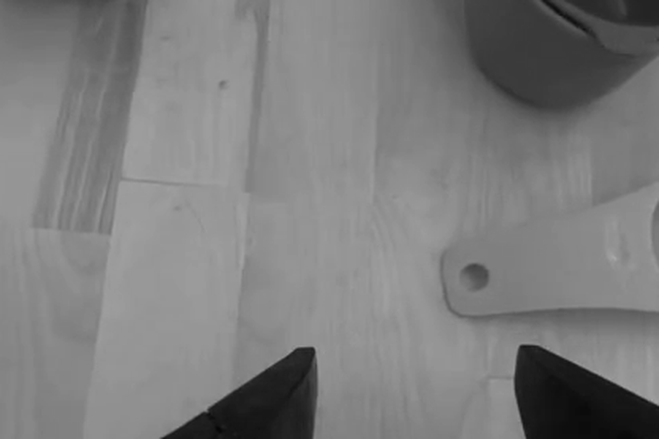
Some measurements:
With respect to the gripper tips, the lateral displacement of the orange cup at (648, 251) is nine centimetres to the right.
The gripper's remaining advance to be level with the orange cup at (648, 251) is eight centimetres.
